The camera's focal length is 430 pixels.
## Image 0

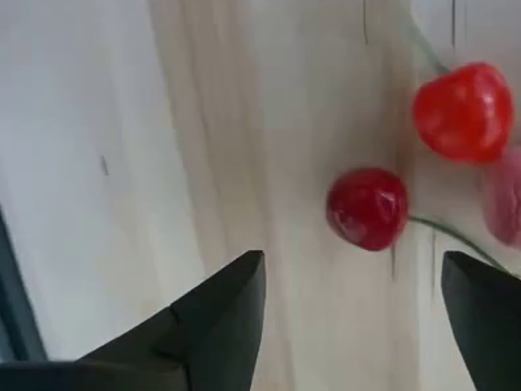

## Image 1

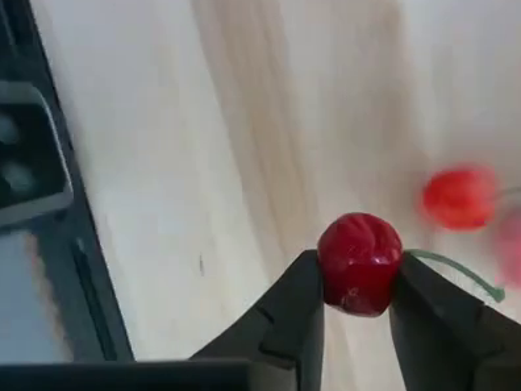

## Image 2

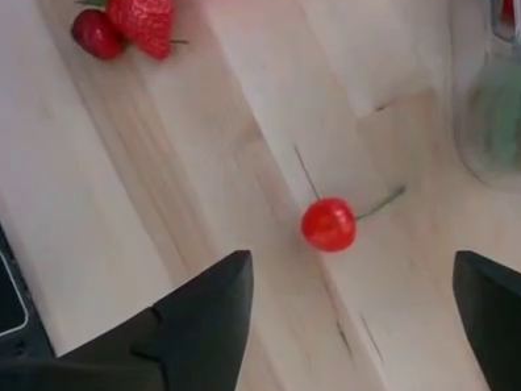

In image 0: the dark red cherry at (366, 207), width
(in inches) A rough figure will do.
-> 1in
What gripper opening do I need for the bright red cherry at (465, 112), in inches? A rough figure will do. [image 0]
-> 1in
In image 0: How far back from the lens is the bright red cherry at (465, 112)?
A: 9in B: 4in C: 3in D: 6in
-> B: 4in
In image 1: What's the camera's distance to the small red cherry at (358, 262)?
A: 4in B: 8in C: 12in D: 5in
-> A: 4in
